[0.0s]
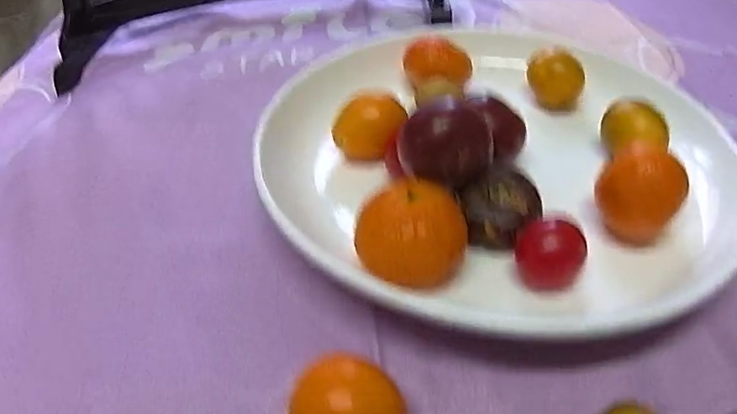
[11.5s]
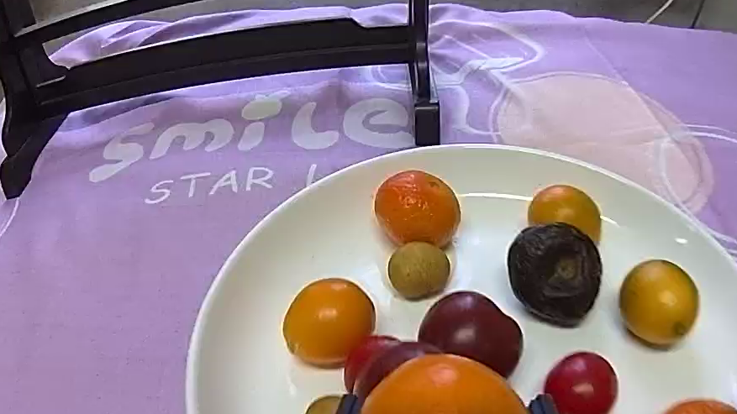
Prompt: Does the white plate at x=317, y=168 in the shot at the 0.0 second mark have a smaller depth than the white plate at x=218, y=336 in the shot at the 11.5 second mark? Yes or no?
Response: No

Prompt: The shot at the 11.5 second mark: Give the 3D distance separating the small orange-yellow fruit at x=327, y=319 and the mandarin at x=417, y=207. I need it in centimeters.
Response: 7 cm

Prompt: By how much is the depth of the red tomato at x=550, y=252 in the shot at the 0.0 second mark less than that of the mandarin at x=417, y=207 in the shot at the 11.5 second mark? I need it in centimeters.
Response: 5 cm

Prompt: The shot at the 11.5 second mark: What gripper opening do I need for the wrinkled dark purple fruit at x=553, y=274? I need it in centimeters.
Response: 4 cm

